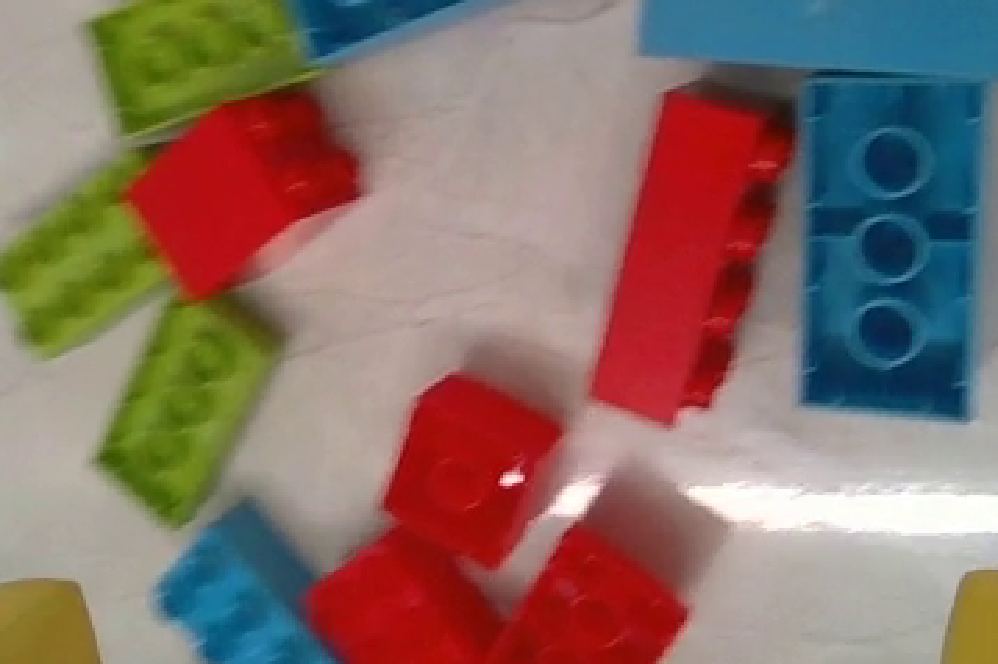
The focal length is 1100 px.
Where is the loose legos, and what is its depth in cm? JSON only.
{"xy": [693, 245], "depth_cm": 20.4}
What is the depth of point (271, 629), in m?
0.28
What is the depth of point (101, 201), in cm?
27.3
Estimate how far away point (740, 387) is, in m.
0.24
